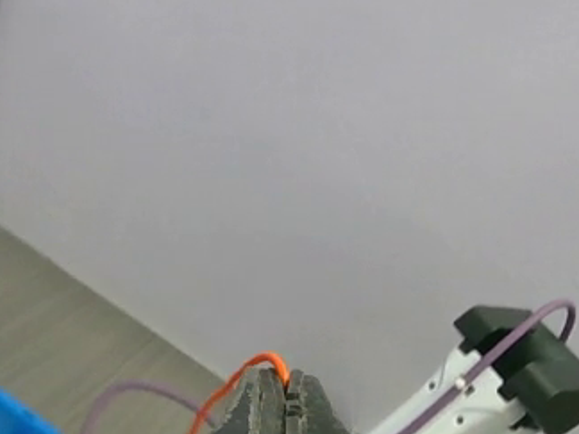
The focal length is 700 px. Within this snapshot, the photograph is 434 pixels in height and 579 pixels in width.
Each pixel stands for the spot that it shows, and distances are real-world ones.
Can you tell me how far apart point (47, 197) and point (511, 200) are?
64.1 cm

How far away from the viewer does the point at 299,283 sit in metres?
0.907

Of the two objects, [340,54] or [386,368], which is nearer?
[340,54]

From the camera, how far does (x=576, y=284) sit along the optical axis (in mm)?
777

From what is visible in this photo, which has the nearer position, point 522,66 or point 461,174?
point 522,66

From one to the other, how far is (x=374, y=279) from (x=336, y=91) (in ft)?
0.753

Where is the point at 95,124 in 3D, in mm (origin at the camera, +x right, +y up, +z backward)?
(-258, 122, -957)

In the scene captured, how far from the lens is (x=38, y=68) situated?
96.7 cm

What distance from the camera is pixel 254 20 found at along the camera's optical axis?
0.837 metres

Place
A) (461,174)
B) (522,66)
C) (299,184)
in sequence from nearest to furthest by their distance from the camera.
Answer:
(522,66) → (461,174) → (299,184)

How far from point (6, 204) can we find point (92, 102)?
22.8 centimetres

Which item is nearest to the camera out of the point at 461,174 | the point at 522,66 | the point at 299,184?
the point at 522,66

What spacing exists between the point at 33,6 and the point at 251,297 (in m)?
0.471

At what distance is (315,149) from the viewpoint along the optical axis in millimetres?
849

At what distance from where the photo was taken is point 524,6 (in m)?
0.726

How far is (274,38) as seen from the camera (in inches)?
32.77

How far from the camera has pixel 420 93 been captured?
2.581 feet

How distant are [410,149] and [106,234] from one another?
0.451 m

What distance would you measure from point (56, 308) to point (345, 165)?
1.386ft

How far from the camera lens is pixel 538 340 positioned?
1.719ft

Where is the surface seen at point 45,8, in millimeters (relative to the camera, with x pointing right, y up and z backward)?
(-313, 266, -936)

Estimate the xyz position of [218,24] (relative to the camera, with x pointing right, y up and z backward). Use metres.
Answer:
(-0.082, 0.224, -0.853)

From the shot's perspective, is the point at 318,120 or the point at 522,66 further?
the point at 318,120
